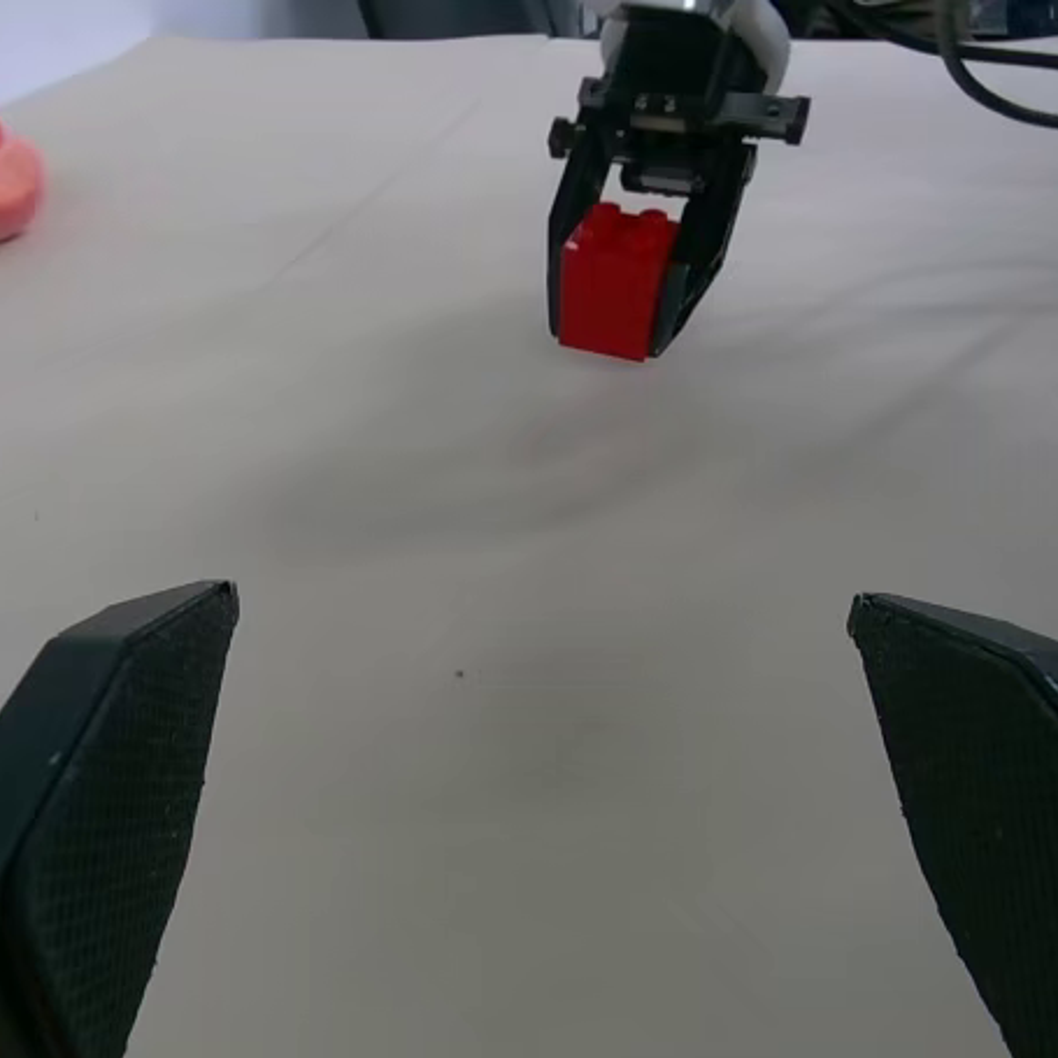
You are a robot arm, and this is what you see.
longest extent of the red block near column 617, row 249: 4.7 centimetres
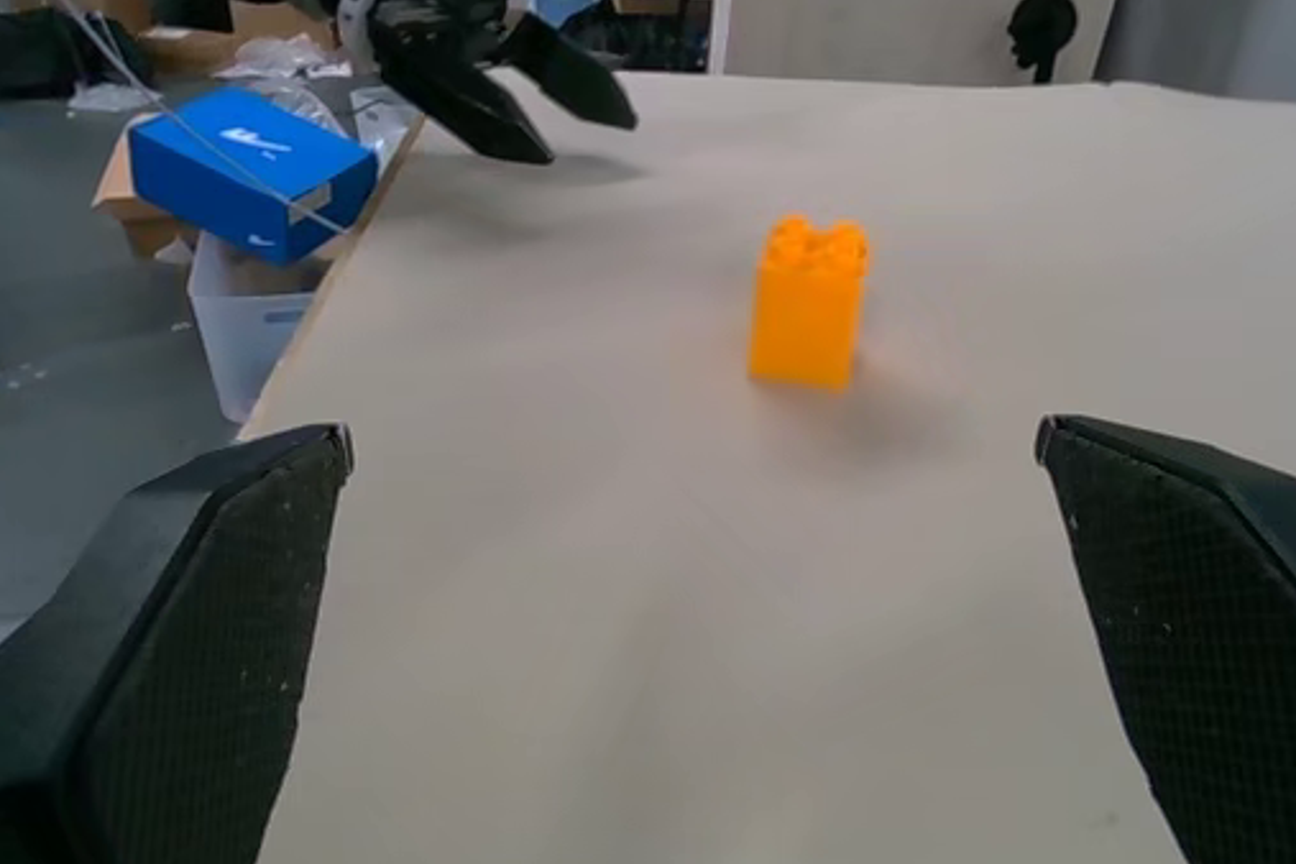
longest extent of the orange cube near column 809, row 277: 4.7 centimetres
